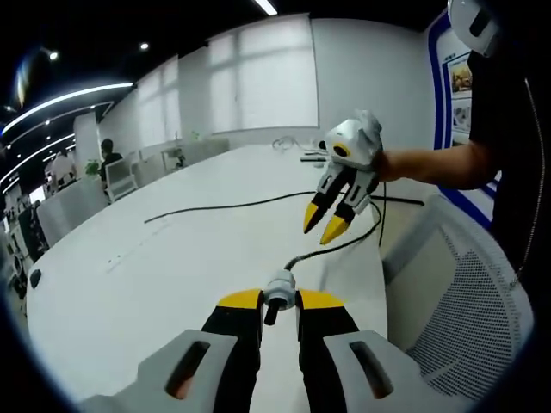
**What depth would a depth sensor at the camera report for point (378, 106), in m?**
Approximately 1.74 m.

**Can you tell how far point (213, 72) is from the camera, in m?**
Approximately 2.17 m.

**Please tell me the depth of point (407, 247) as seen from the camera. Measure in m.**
Approximately 0.27 m.

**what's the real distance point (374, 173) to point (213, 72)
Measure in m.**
Approximately 3.09 m.

